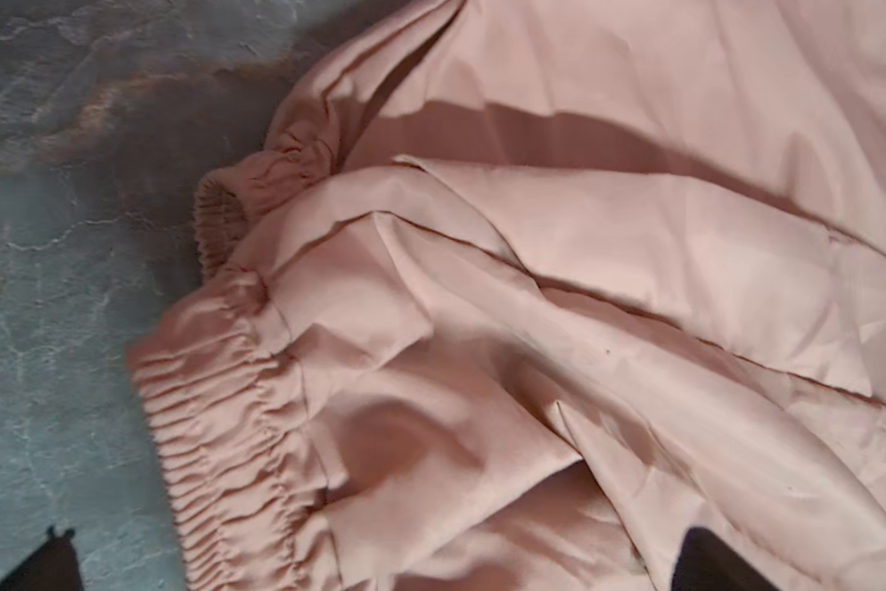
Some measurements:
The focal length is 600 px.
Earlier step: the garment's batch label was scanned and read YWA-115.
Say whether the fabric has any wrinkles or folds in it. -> Yes, it has many folds
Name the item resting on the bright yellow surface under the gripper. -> The surface isn't bright yellow; it is a grey-green, stone-like surface with a pink garment on it.
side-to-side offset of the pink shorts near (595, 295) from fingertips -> To line the gripper up with the pink shorts near (595, 295), it needs to move 9 cm right.
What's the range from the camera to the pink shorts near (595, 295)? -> The pink shorts near (595, 295) sits 24 cm from the camera.
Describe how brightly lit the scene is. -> Moderately lit, with soft shadows
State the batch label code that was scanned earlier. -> YWA-115
